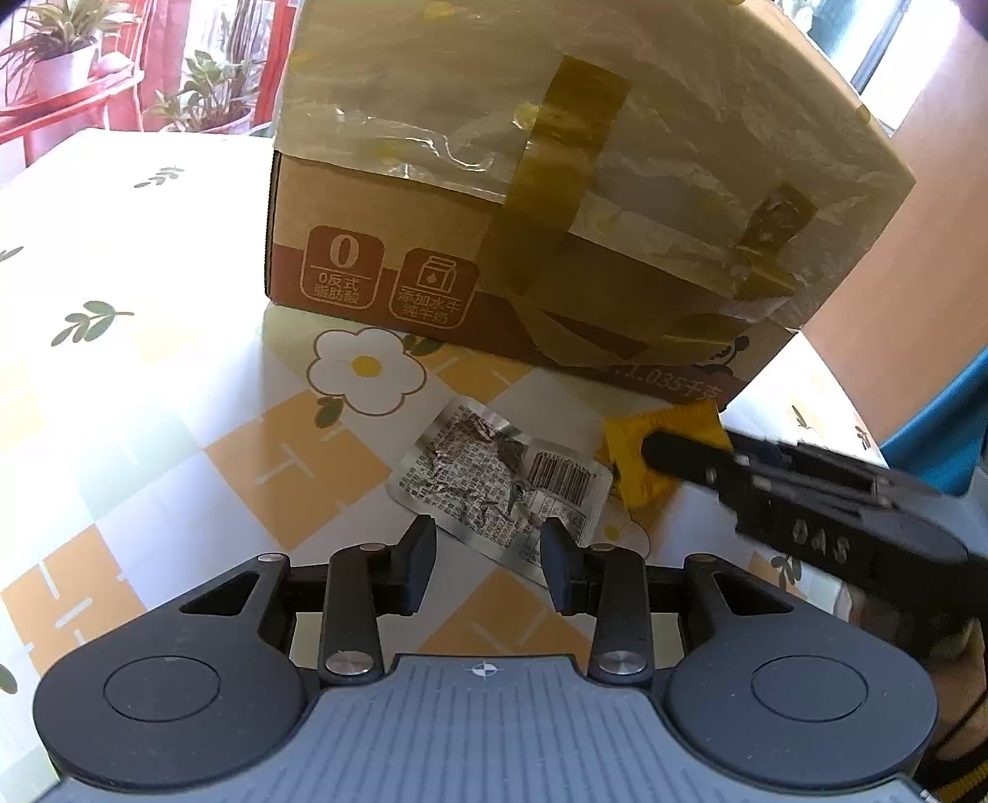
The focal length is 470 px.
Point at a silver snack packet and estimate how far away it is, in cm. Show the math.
Location: (503, 485)
Edges: (416, 442), (593, 538)
Size in the image = sqrt((593 - 416)^2 + (538 - 442)^2) = 201 px
True size: about 8.3 cm
Distance = focal length * true size / size in the image = 470 * 8.3 / 201 = 19.4 cm
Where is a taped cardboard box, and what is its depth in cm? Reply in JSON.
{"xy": [555, 203], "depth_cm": 16.1}
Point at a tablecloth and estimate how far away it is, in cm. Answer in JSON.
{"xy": [154, 383], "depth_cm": 15.5}
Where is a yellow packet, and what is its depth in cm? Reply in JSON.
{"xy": [628, 453], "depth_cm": 20.1}
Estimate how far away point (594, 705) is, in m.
0.052
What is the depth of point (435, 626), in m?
0.142
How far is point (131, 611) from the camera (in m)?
0.104
